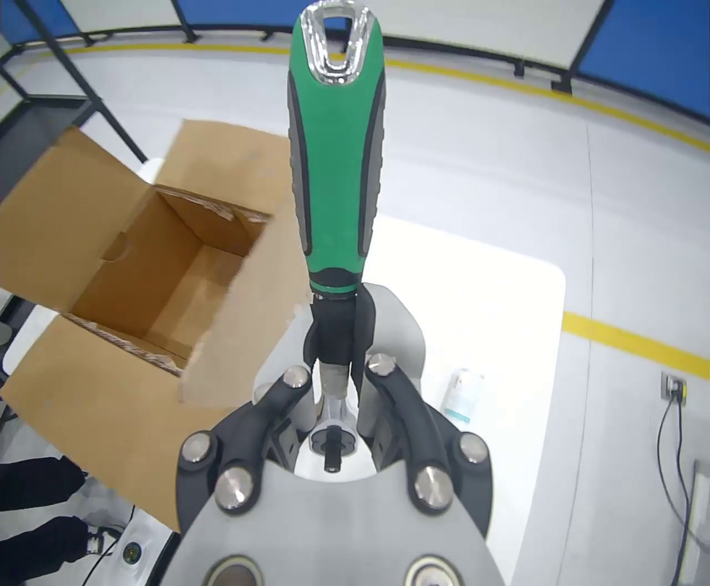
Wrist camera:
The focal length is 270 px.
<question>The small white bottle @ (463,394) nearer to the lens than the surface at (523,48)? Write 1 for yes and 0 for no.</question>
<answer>1</answer>
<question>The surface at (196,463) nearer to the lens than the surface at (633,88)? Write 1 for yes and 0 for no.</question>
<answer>1</answer>
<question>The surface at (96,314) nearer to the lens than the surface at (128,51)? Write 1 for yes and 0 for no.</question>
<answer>1</answer>
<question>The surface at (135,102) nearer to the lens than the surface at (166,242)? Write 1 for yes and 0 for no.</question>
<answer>0</answer>
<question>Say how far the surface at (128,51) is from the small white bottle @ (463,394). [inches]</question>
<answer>142.1</answer>
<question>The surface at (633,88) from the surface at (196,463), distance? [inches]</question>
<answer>109.6</answer>
